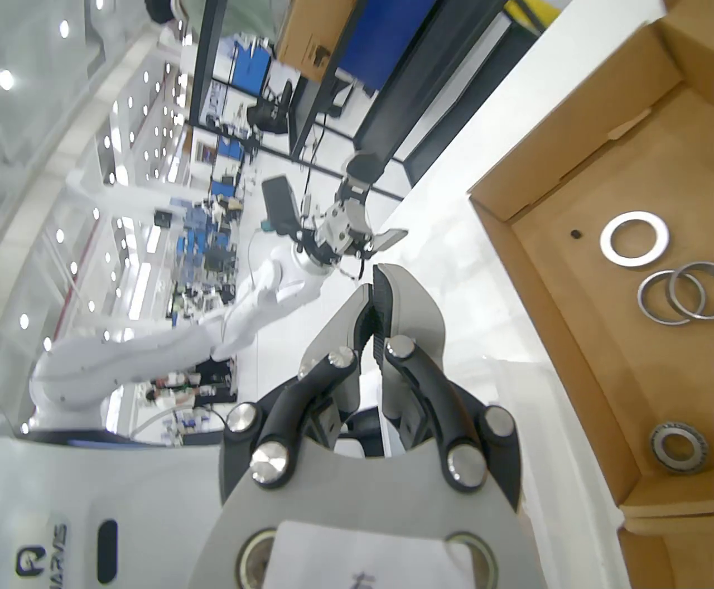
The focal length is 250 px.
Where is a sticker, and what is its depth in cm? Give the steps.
Location: (357, 557)
Endpoints: (270, 554), (472, 554)
Size in pixels = 472 - 270 = 202 px
Actual size ~ 3.6 cm
Distance = focal length * actual size / size in pixels = 250 * 3.6 / 202 = 4.5 cm
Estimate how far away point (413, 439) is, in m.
0.080
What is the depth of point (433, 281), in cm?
42.6
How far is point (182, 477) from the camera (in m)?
0.369
